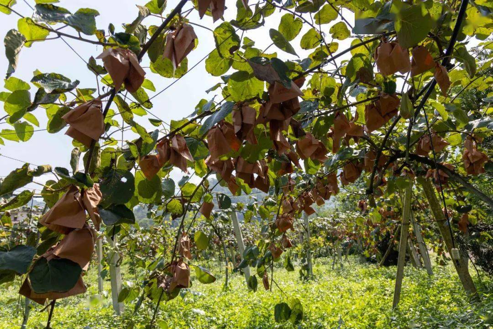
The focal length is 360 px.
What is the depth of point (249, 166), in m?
1.292
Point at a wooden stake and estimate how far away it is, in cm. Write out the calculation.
Pixel: (402, 243)
Edge pixels: (395, 306), (410, 180)
Span in the image = √((410 - 395)² + (306 - 180)²) = 127 px
True span ≈ 152.7 cm
Distance from the camera = focal length × true span / span in the image = 360 × 152.7 / 127 = 432.9 cm
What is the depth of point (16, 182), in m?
1.026
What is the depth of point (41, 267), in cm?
85.6
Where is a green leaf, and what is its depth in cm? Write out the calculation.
Pixel: (68, 18)
Edge pixels: (35, 10), (95, 23)
Span in the image = √((95 - 35)² + (23 - 10)²) = 61 px
True span ≈ 15.1 cm
Distance from the camera = focal length × true span / span in the image = 360 × 15.1 / 61 = 89.1 cm
